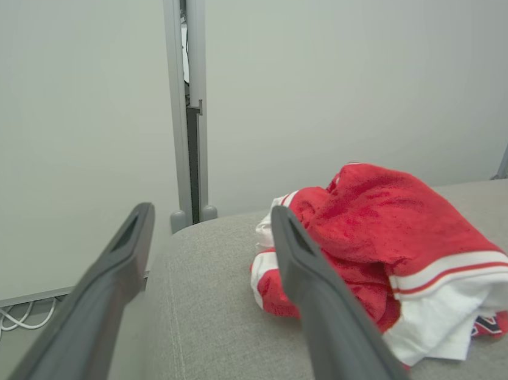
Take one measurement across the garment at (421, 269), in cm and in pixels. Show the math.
True size ≈ 15.7 cm
Opposite edges: (340, 171), (473, 332)
Size in pixels = √((473 - 340)² + (332 - 171)²) = 209 px
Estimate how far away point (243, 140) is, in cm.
71.8
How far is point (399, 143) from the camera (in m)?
0.855
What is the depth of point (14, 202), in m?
0.627
